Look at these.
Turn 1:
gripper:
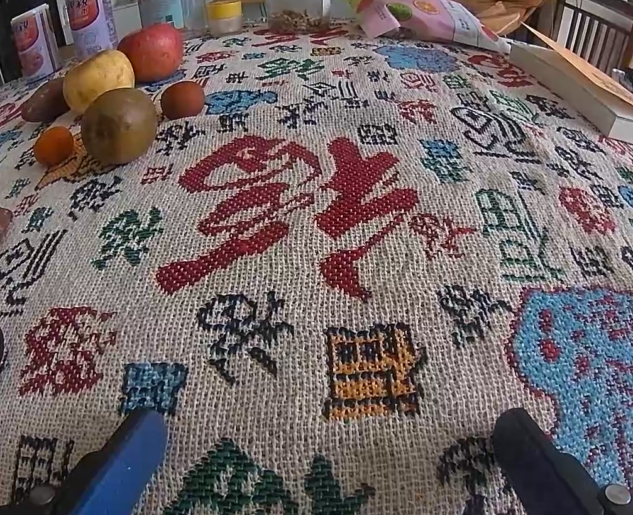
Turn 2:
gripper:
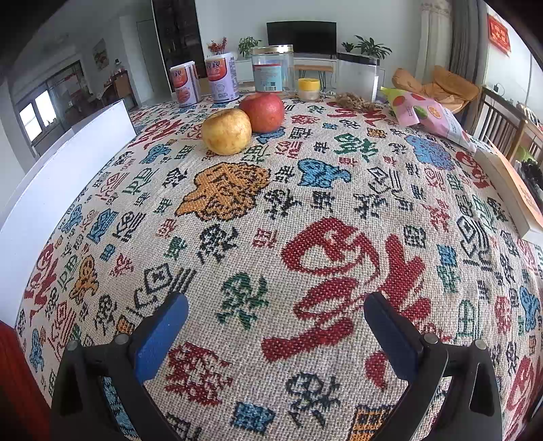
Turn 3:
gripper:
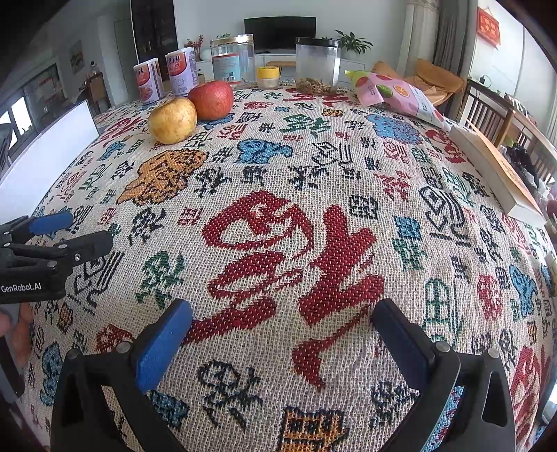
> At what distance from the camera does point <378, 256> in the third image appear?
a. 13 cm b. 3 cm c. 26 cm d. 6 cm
a. 13 cm
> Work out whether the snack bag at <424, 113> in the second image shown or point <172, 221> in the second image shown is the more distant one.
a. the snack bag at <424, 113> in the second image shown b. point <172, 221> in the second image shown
a. the snack bag at <424, 113> in the second image shown
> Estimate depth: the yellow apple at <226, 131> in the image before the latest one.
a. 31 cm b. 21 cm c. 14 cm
b. 21 cm
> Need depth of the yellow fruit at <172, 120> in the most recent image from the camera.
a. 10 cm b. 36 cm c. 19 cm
c. 19 cm
